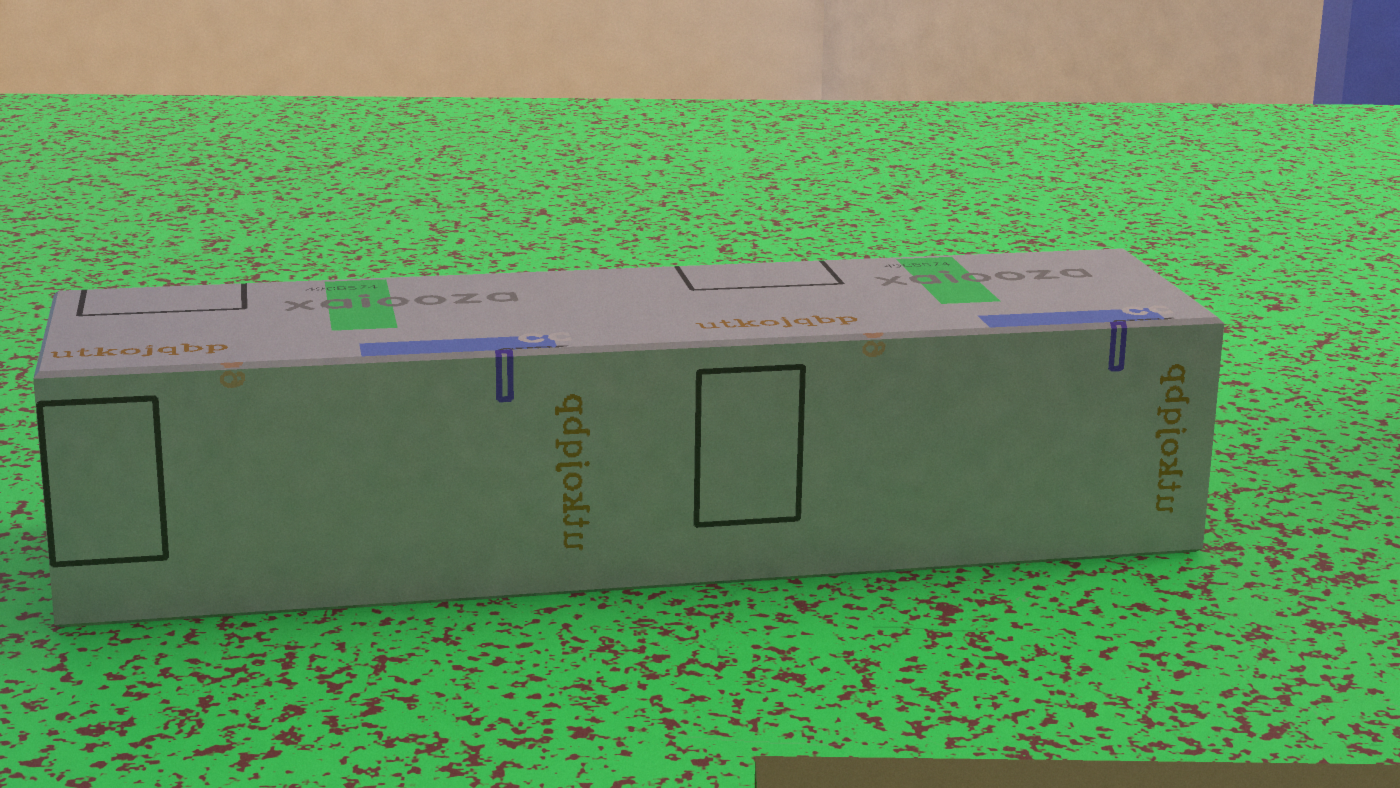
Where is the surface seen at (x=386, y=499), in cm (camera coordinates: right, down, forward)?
(-4.6, 1.5, 33.3)

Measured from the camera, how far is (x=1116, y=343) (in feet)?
1.14

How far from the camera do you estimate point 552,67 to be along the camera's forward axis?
13.969ft

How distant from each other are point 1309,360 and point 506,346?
0.20 metres

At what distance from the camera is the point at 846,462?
346 mm

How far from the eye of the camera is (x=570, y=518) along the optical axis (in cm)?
34.0

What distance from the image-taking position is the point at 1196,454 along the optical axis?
357mm

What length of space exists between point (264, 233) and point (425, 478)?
0.22m

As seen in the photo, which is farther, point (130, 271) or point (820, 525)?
point (130, 271)

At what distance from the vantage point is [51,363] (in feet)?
1.05

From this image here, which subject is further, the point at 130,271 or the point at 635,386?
the point at 130,271

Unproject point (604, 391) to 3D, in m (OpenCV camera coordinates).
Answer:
(-0.014, 0.000, 0.334)

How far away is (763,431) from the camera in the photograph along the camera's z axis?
0.34m

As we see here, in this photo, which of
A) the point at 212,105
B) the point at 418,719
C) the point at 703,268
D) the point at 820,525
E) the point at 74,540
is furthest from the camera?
the point at 212,105

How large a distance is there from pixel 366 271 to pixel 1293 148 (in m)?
0.28

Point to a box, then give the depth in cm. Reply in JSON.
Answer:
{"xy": [614, 430], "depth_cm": 33.7}

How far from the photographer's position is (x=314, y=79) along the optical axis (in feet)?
12.95

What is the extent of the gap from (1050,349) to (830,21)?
14.307 ft
